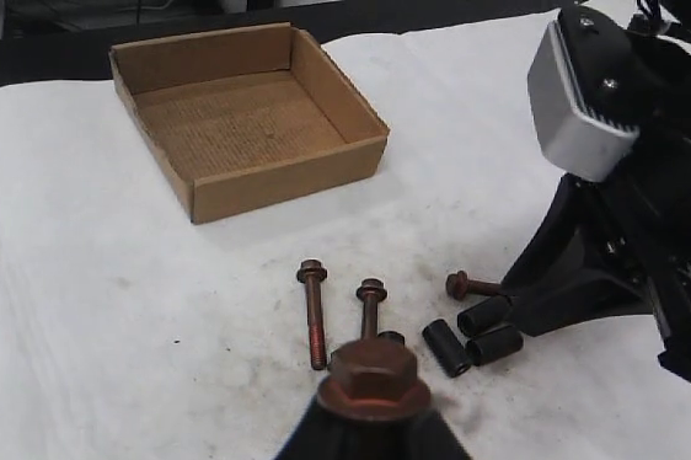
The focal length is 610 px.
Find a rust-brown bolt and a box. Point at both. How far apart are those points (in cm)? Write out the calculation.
Rust-brown bolt: pixel (312, 273), depth ≈ 38.9 cm
Box: pixel (252, 122), depth ≈ 48.9 cm
Gap in the image plane ≈ 13.3 cm
Depth gap = 48.9 - 38.9 = 10.0 cm
Total distance = sqrt(gap in the image plane^2 + depth gap^2) = sqrt(13.3^2 + 10.0^2) = 16.6 cm
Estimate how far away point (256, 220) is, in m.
0.425
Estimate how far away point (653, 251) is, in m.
0.243
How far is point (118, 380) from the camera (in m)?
0.332
